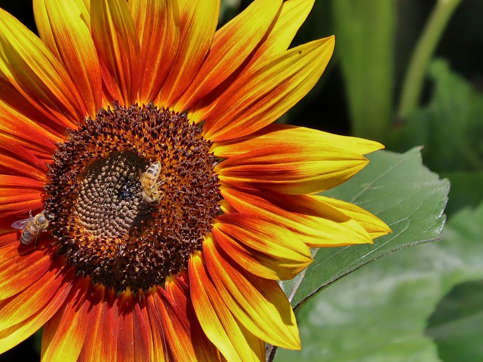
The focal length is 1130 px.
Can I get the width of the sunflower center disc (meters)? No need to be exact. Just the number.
0.05
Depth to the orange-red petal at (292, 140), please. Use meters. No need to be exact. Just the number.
0.32
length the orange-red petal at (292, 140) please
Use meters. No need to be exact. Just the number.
0.05
